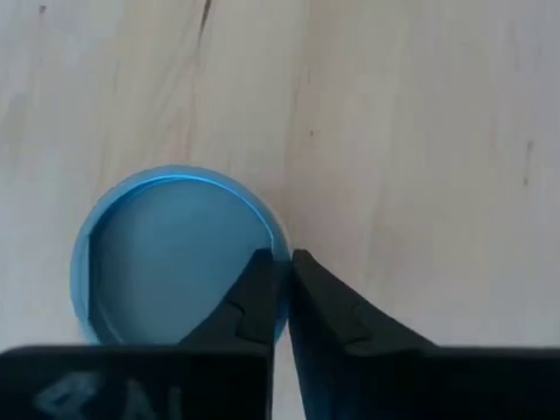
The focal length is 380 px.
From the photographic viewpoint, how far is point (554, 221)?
0.614 feet

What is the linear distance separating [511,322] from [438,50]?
0.437 ft

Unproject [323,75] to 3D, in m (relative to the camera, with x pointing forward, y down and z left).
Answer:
(0.187, -0.066, -0.021)

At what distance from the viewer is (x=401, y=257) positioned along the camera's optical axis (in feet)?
0.616

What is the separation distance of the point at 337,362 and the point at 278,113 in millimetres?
142

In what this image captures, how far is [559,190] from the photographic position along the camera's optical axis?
18.7cm

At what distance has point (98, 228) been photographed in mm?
110

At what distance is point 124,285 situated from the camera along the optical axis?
0.367ft

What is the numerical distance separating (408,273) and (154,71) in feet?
0.529

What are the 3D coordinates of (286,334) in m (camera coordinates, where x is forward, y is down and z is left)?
(0.188, 0.062, -0.003)

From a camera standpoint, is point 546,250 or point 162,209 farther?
point 546,250

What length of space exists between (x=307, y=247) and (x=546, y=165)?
0.385ft

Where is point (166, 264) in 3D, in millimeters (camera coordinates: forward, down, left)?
(113, 17, 35)

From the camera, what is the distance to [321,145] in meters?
0.187

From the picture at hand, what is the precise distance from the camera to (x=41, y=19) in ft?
0.613

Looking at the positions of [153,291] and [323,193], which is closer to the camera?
[153,291]

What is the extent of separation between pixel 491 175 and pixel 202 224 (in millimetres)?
145

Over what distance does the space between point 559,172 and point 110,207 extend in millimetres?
197

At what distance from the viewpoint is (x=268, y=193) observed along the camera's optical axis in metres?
0.187

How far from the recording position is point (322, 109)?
187 millimetres

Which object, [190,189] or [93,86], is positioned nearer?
[190,189]
